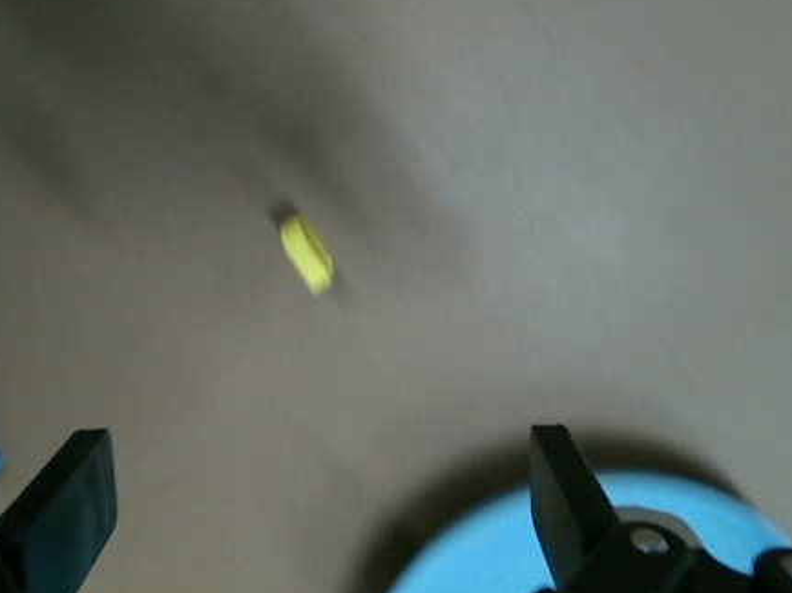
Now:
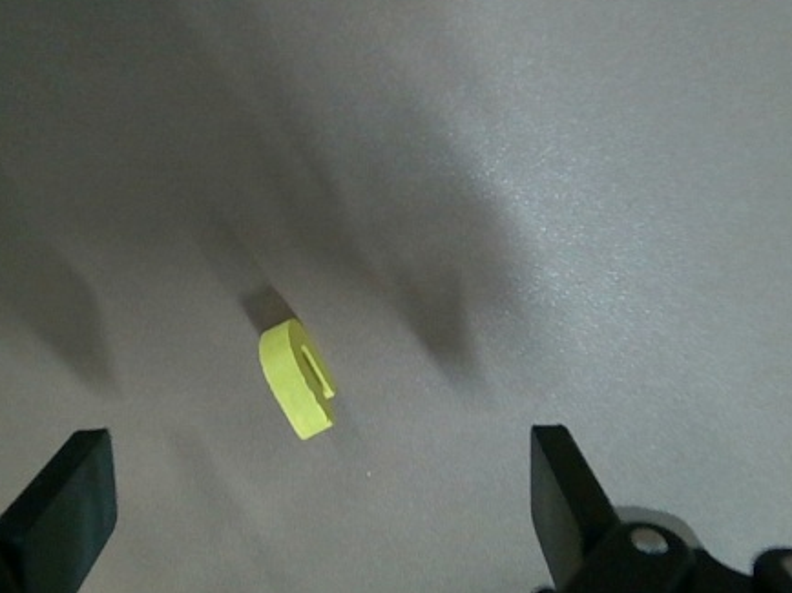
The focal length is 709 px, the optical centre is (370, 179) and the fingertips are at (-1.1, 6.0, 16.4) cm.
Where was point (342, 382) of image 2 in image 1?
[337, 253]
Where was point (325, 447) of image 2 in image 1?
[332, 304]
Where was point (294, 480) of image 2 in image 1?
[312, 332]
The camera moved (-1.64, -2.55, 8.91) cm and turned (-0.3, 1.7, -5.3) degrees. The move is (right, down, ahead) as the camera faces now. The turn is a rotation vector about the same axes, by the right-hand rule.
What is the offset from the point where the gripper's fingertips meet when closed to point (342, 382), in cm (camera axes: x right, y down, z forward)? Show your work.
In image 1: (337, 253)
Lens distortion: small
Corrected for the turn = (337, 253) rotated by (0.3, -1.7, 5.3) degrees = (309, 245)
Parallax in y = 245 - 382 = -137 px
Pixels from centre = 245 - 179 = 66 px
Depth = (focal length * move down - pixels from centre * move ahead) / parallax = (709 * (-2.55) - 66 * 8.91) / (-137) = (-1807.95 - 588.06) / (-137) = -2396.01 / (-137) = 17.5 cm
Right of the camera = (x - centre x) * depth / focal length = (342 - 370) * 17.5 / 709 = -0.7 cm
Down from the camera = (y - centre y) * depth / focal length = (382 - 179) * 17.5 / 709 = 5.0 cm
From the fingertips = (right, down, depth) - fingertips = (-0.7, 5.0, 17.5) - (-1.1, 6.0, 16.4) = (0.4, -1.0, 1.1) cm
Would the fingertips close on that exact spot? maybe
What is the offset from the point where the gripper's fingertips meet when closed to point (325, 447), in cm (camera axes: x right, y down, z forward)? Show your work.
In image 1: (332, 304)
Lens distortion: small
Corrected for the turn = (332, 304) rotated by (0.3, -1.7, 5.3) degrees = (300, 295)
Parallax in y = 295 - 447 = -152 px
Pixels from centre = 295 - 179 = 116 px
Depth = (focal length * move down - pixels from centre * move ahead) / parallax = (709 * (-2.55) - 116 * 8.91) / (-152) = (-1807.95 - 1033.56) / (-152) = -2841.51 / (-152) = 18.7 cm
Right of the camera = (x - centre x) * depth / focal length = (325 - 370) * 18.7 / 709 = -1.2 cm
Down from the camera = (y - centre y) * depth / focal length = (447 - 179) * 18.7 / 709 = 7.1 cm
From the fingertips = (right, down, depth) - fingertips = (-1.2, 7.1, 18.7) - (-1.1, 6.0, 16.4) = (-0.1, 1.1, 2.3) cm
Would the fingertips close on that exact spot? no
